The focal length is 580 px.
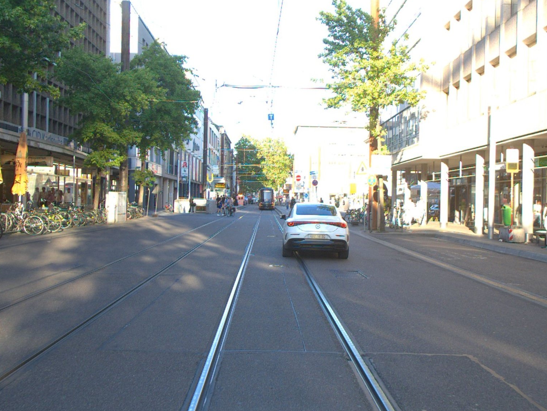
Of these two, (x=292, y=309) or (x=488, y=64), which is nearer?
(x=292, y=309)

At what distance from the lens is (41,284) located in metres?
10.5

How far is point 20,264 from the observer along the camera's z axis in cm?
1295

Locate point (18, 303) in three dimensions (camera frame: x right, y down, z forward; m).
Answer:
(-3.73, 1.37, 8.64)

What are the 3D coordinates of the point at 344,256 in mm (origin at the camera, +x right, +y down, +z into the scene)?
(1919, 1313, 15586)

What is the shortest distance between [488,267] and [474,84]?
15.3 meters

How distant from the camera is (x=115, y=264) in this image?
1398cm

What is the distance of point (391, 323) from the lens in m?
7.45

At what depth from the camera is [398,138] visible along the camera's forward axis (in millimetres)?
39791

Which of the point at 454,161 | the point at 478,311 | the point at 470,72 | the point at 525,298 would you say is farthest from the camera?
the point at 454,161

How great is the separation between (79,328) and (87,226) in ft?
71.0

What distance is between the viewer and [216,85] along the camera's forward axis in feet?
113

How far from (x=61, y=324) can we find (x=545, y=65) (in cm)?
1939

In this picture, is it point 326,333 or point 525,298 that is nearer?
point 326,333

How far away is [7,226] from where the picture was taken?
20691 mm

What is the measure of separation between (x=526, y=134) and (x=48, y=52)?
17084 millimetres

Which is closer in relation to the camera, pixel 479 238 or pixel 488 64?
pixel 479 238

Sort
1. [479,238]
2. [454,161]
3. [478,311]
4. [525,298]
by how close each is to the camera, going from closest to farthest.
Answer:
[478,311]
[525,298]
[479,238]
[454,161]

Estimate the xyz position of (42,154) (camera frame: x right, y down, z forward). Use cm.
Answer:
(-1210, -256, 3069)

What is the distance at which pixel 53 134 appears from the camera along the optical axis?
3572 cm

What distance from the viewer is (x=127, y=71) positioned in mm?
35271

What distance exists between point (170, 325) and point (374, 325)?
2.53 m

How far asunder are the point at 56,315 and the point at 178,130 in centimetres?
3349
